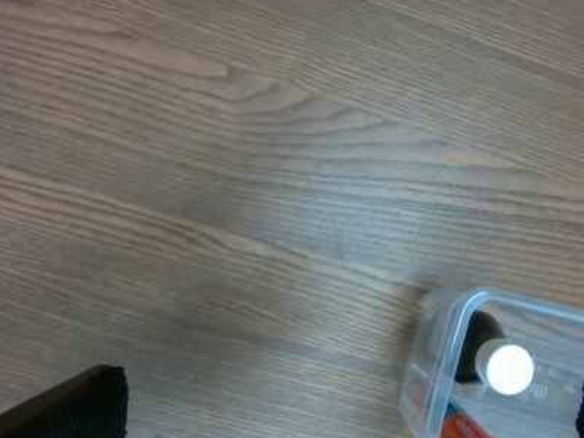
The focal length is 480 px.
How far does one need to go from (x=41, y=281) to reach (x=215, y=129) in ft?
0.551

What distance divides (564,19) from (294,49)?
0.241m

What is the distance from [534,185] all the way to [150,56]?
1.080 feet

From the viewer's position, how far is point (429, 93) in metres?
0.386

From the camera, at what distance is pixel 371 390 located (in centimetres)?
37.7

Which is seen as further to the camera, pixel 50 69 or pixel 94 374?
pixel 50 69

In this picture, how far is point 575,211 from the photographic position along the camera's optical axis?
1.278ft

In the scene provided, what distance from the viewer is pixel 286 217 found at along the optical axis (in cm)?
37.7

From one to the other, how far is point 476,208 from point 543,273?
84mm

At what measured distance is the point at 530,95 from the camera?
0.390 m

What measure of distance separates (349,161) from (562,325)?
0.235m

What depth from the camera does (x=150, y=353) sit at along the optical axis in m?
0.370

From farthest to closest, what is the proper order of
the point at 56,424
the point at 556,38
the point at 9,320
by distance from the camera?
1. the point at 556,38
2. the point at 9,320
3. the point at 56,424

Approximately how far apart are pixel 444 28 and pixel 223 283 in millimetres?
276

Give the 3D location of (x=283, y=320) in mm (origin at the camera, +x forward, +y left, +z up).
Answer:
(375, 6, -79)

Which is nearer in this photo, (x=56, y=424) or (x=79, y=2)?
(x=56, y=424)

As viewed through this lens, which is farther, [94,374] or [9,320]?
[9,320]

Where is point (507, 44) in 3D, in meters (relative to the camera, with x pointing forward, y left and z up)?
(0.390, -0.185, 0.150)

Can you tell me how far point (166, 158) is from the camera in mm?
374

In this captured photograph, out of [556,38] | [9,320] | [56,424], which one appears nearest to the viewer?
[56,424]

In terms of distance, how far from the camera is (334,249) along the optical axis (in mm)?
378

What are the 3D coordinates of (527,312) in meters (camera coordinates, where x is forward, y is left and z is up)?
(0.385, -0.202, -0.081)

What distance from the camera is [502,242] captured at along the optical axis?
386 millimetres
